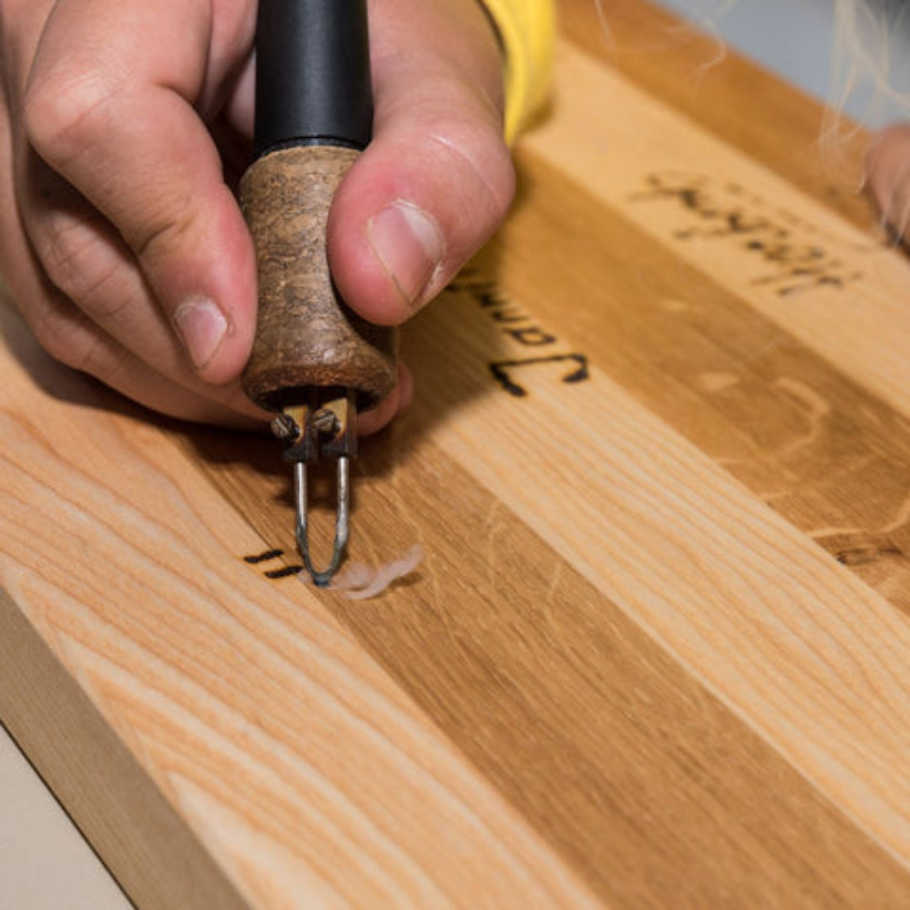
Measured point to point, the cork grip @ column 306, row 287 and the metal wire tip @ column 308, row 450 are 3.0 centimeters apart.
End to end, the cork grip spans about 4.5 centimeters.
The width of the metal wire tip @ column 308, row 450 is 1.2 centimeters.
